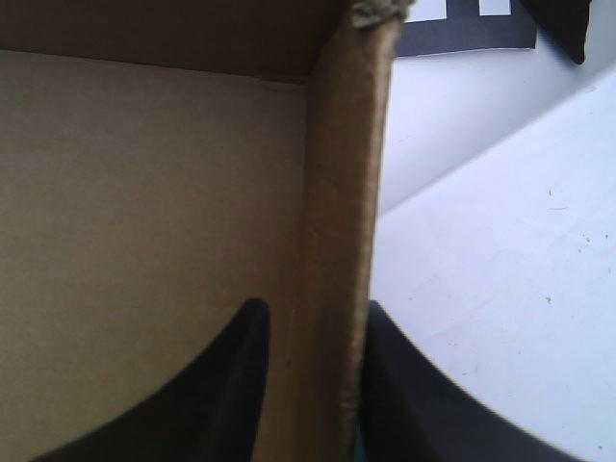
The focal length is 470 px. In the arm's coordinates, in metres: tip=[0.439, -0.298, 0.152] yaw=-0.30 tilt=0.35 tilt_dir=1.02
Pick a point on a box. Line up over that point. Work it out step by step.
Box: pixel (191, 141)
Where the gripper would land: (295, 286)
Error right in the image ≈ -0.041 m
Error up in the image ≈ 0.054 m
Image right, in the arm's axes = (cos(yaw), sin(yaw)) = (cos(-0.30), sin(-0.30)) = (0.955, -0.296)
Image up, in the arm's axes = (-sin(yaw), cos(yaw)) = (0.296, 0.955)
Move = error right × image right + error up × image up = -0.041 × (0.955, -0.296) + 0.054 × (0.296, 0.955) = (-0.023, 0.064) m
Target = tip + move = (0.439, -0.298) + (-0.023, 0.064) = (0.416, -0.234) m
Distance to move = √((-0.023)² + 0.064²) = 0.068 m
Lined up before the move (within 0.02 m)? 0.068 ≥ 0.02, so no
